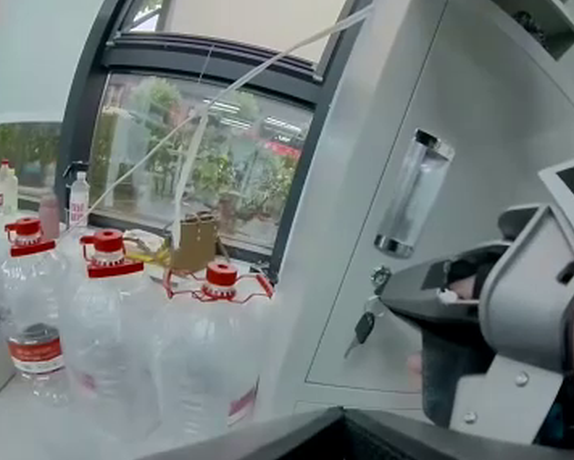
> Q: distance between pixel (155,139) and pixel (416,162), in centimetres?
Around 100.8cm
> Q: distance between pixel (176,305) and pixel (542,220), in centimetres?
Around 50.5cm
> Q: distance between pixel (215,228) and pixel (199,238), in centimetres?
Around 9.1cm
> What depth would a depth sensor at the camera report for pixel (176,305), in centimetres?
Around 43.9cm
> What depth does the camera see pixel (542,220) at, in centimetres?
Around 6.1cm
